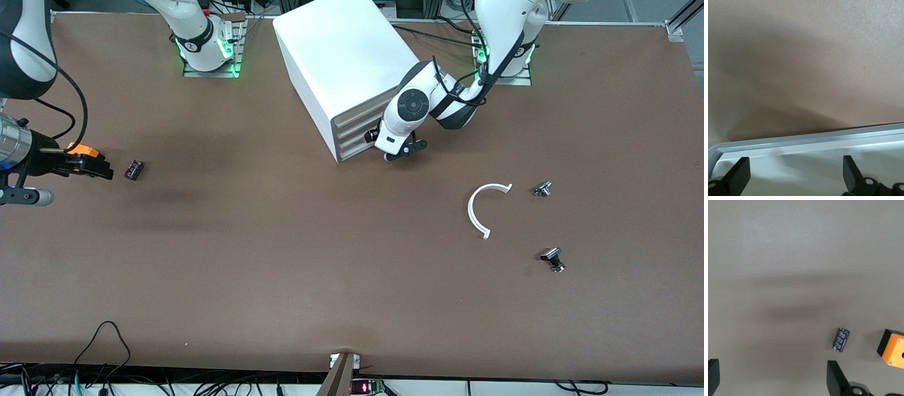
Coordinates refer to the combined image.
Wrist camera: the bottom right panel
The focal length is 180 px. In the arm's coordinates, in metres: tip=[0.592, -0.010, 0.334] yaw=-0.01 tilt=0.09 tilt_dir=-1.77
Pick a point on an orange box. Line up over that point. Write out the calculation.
Orange box: pixel (901, 350)
Spot straight below the gripper: (783, 294)
Offset right in the image ≈ 0.300 m
Offset up in the image ≈ -0.138 m
Image right, in the arm's axes = (cos(yaw), sin(yaw)) = (cos(-0.01), sin(-0.01)) = (1.000, -0.010)
Image up, in the arm's axes = (-sin(yaw), cos(yaw)) = (0.010, 1.000)
Move = offset right · image right + offset up · image up = 0.300 · (1.000, -0.010) + (-0.138) · (0.010, 1.000) = (0.299, -0.141) m
Goal = tip + move = (0.592, -0.010) + (0.299, -0.141) = (0.891, -0.151) m
Distance to move = √(0.299² + (-0.141)²) = 0.331 m
Lined up already (within 0.02 m)? 0.331 ≥ 0.02, so no
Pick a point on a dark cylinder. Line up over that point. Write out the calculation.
Dark cylinder: pixel (841, 339)
Spot straight below the gripper: (783, 294)
Offset right in the image ≈ 0.154 m
Offset up in the image ≈ -0.121 m
Image right, in the arm's axes = (cos(yaw), sin(yaw)) = (cos(-0.01), sin(-0.01)) = (1.000, -0.010)
Image up, in the arm's axes = (-sin(yaw), cos(yaw)) = (0.010, 1.000)
Move = offset right · image right + offset up · image up = 0.154 · (1.000, -0.010) + (-0.121) · (0.010, 1.000) = (0.153, -0.123) m
Goal = tip + move = (0.592, -0.010) + (0.153, -0.123) = (0.745, -0.133) m
Distance to move = √(0.153² + (-0.123)²) = 0.196 m
Lined up already (within 0.02 m)? 0.196 ≥ 0.02, so no
